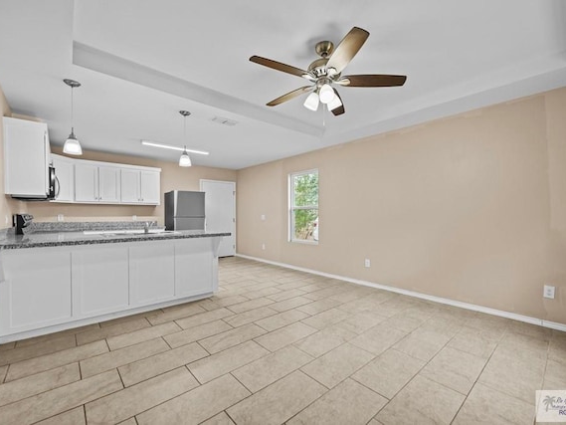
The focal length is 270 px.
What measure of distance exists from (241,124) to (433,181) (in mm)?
2717

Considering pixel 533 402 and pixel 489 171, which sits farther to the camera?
pixel 489 171

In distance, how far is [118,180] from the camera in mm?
5391

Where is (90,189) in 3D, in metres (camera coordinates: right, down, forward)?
(-3.53, -0.42, 5.09)

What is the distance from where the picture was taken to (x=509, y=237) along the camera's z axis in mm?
2923

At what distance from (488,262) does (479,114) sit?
1744 millimetres

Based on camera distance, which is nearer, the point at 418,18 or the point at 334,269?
the point at 418,18

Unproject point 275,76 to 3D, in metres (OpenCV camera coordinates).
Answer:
(-0.07, -1.35, 2.68)

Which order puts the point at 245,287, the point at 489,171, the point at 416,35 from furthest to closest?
1. the point at 245,287
2. the point at 489,171
3. the point at 416,35

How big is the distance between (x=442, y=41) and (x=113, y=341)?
150 inches

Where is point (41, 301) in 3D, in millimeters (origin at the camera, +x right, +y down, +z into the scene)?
(-2223, 818, 2570)

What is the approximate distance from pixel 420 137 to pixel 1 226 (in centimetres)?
487

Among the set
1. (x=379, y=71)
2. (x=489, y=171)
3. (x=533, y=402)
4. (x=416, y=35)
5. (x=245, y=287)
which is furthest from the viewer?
(x=245, y=287)

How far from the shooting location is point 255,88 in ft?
9.65

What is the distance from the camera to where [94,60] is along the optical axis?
7.82ft

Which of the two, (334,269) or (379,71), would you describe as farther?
(334,269)

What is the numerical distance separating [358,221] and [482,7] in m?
3.09

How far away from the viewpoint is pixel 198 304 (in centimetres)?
350

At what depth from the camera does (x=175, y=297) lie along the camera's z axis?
11.1 feet

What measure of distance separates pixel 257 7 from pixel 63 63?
172 centimetres

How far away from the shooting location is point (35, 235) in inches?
130

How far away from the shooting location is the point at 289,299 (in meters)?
3.66

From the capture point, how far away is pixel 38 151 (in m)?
2.92
